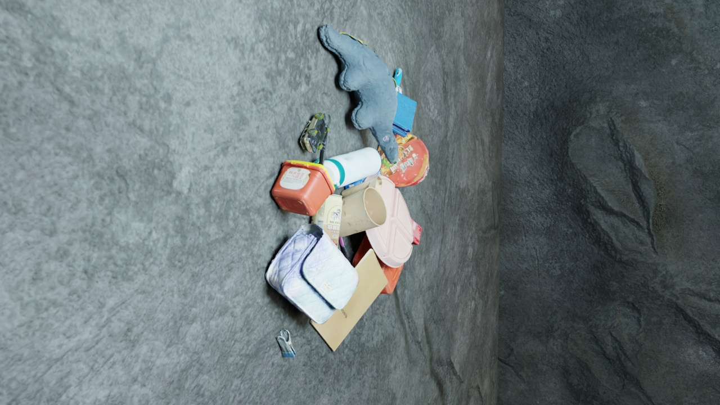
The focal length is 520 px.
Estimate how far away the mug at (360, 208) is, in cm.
109.7
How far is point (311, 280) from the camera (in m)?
0.930
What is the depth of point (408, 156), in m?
1.293
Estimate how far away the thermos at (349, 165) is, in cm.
110.2
